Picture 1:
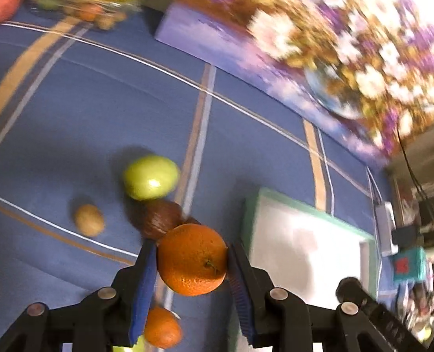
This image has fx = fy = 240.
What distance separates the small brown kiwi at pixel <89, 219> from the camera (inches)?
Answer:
7 inches
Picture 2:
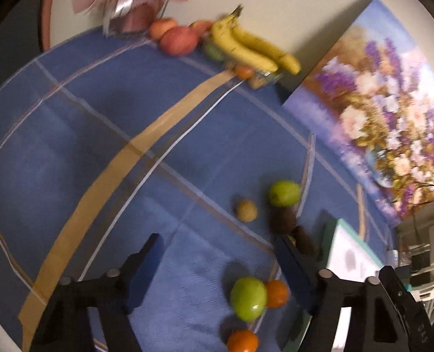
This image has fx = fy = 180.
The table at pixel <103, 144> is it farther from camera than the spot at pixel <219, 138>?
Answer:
no
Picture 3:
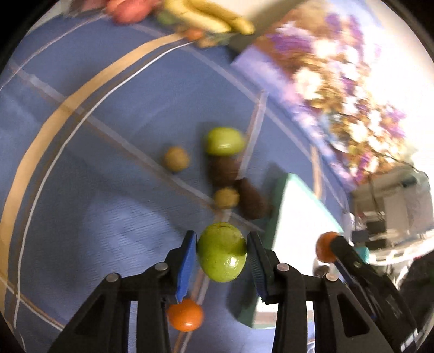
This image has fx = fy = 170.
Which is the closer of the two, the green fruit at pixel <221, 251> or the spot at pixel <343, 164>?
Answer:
the green fruit at pixel <221, 251>
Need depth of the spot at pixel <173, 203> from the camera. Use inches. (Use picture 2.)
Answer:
8 inches
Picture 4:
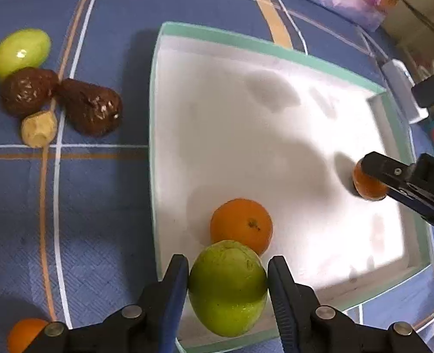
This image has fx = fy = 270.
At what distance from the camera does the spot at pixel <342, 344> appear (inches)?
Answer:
2 inches
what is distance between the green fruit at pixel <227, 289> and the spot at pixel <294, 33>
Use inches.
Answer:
12 inches
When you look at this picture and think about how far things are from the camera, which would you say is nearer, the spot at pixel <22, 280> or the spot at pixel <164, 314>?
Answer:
the spot at pixel <164, 314>
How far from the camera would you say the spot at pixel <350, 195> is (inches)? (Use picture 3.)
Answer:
23 inches
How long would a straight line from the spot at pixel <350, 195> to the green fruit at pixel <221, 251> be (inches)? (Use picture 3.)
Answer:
30 inches
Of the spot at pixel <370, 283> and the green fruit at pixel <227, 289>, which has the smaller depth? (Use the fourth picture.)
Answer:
the green fruit at pixel <227, 289>
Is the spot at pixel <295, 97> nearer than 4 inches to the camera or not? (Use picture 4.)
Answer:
no
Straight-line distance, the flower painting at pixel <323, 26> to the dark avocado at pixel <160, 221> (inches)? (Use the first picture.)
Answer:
14 inches
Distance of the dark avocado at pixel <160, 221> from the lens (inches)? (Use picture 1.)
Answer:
8 inches
